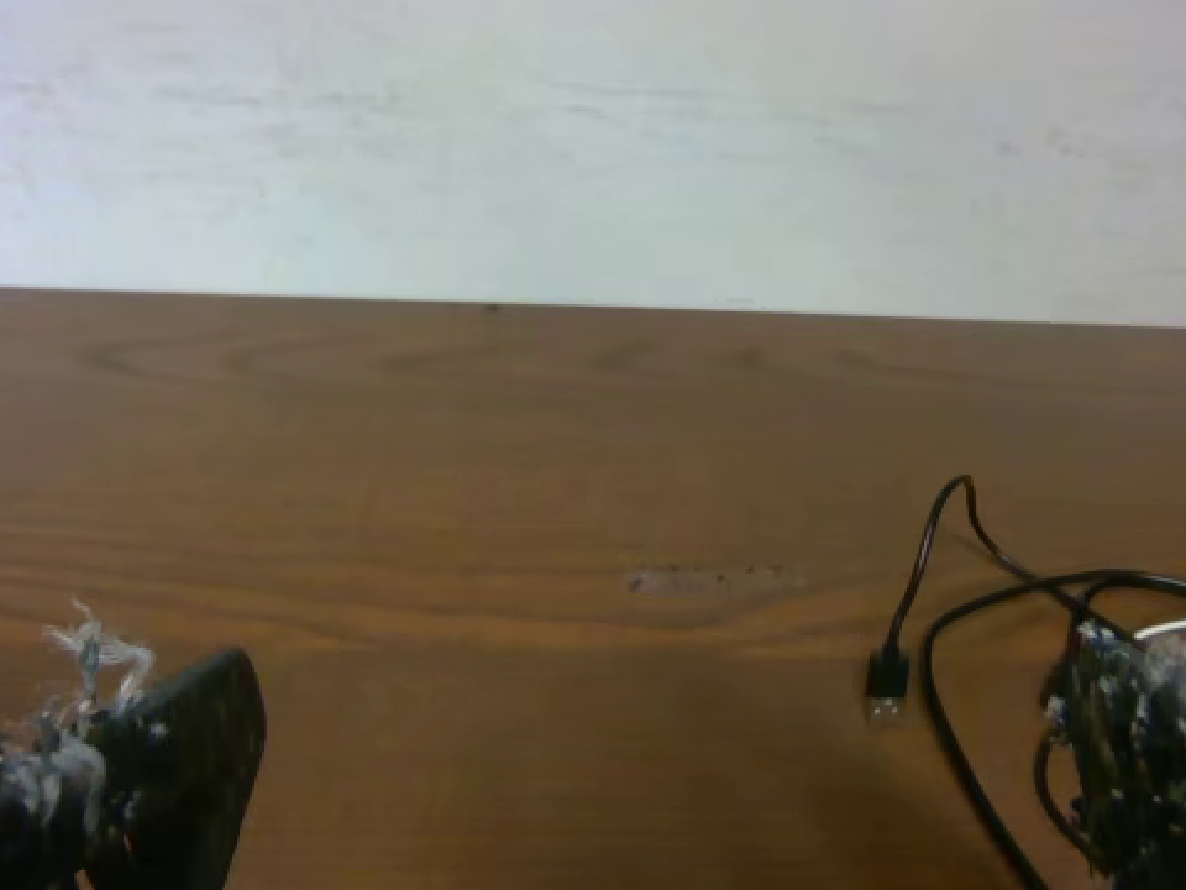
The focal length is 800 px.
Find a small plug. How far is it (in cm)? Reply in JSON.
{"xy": [888, 663], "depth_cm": 32.0}
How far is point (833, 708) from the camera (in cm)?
30.6
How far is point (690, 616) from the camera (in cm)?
34.3
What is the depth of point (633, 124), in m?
0.547
